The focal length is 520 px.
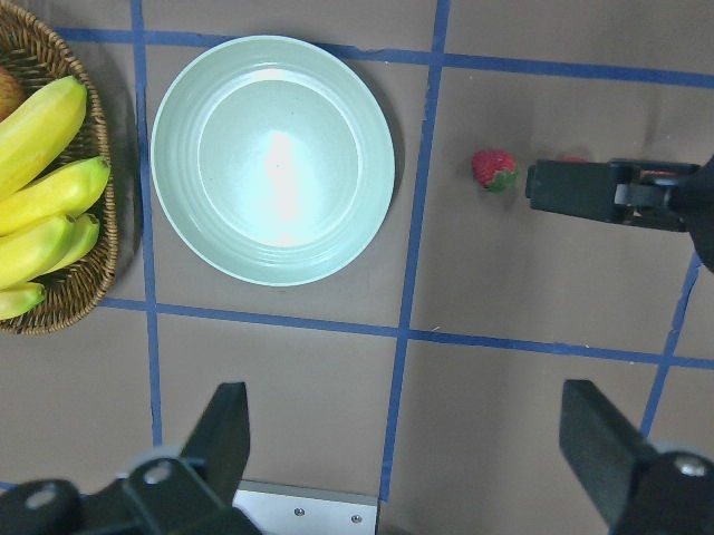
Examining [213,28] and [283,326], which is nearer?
[213,28]

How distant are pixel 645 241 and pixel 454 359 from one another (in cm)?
19.0

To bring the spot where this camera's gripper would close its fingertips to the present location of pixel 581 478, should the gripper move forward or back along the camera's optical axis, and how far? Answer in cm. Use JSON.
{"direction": "back", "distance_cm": 2.9}

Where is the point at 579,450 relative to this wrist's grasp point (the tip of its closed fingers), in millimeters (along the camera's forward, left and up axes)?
(-28, -43, -8)

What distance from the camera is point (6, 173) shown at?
370 mm

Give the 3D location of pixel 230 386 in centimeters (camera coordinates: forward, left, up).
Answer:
(14.0, 3.6, -3.2)

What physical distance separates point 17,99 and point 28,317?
0.623 feet

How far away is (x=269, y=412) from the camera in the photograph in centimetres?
51.2

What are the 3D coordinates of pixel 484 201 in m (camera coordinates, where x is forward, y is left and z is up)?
(0.431, -0.098, 0.054)

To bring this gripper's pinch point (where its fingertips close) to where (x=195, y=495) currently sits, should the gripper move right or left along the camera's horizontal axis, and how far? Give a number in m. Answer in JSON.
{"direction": "left", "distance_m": 0.042}

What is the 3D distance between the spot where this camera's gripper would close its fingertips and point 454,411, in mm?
359

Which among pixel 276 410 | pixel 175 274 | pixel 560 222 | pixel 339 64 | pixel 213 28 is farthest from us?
pixel 276 410

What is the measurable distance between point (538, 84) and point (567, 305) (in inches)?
7.40

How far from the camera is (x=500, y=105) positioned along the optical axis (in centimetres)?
40.7

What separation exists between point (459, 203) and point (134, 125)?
0.277 metres

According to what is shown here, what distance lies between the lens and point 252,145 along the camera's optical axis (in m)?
0.425

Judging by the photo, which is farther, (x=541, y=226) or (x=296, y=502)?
(x=296, y=502)

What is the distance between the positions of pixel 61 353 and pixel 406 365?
0.336 meters

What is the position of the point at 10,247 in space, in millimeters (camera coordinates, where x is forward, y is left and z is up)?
(390, 267, 14)

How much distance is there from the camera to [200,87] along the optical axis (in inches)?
15.85

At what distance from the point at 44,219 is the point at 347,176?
0.765 ft

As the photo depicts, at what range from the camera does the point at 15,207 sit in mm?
393

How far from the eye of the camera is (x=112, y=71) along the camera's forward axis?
42.1 centimetres

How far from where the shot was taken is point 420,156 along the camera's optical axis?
424 mm

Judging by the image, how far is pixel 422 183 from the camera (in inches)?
16.94

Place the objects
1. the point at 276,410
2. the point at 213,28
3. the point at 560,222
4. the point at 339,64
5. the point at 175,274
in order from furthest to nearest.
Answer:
the point at 276,410 > the point at 175,274 > the point at 560,222 > the point at 213,28 > the point at 339,64
